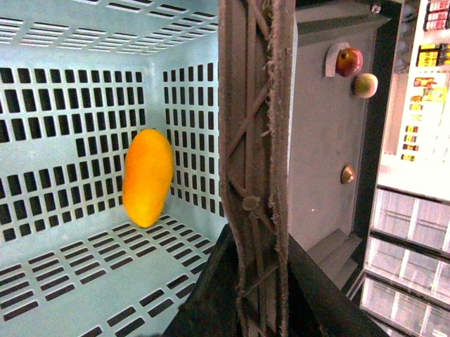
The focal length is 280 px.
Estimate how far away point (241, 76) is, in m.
0.07
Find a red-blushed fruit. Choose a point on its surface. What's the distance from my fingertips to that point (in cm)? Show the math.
Where the fingertips would meet: pixel (249, 231), depth ≈ 10.2 cm
Red-blushed fruit: pixel (349, 61), depth ≈ 77.8 cm
Ahead = object depth - fingertip depth = 77.8 - 10.2 = 67.6 cm
Right of the fingertips ≈ 33.8 cm
Down from the fingertips ≈ -33.2 cm
Straight-line distance = √(ahead² + right² + down²) = √(67.6² + 33.8² + (-33.2)²) = 82.5 cm
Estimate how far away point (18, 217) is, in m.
0.28
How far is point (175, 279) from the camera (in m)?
0.27
